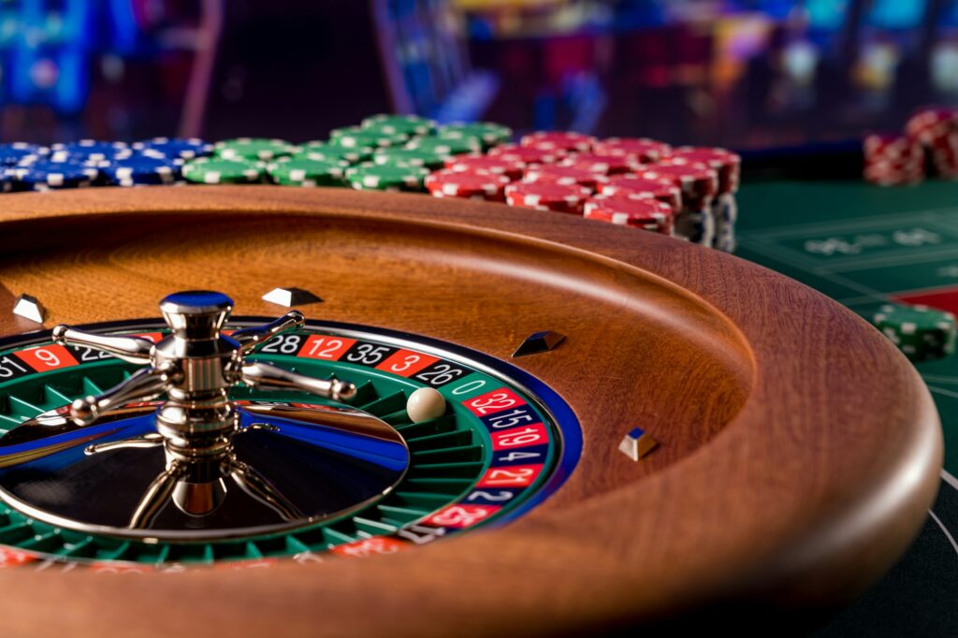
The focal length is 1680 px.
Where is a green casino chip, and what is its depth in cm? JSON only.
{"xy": [223, 170], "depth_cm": 81.4}
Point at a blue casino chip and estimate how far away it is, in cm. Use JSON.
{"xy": [141, 170], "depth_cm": 81.8}
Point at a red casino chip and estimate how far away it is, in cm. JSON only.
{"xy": [631, 212], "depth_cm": 73.9}
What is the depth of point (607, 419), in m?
0.546
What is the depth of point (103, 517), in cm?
51.1
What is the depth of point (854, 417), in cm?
47.0
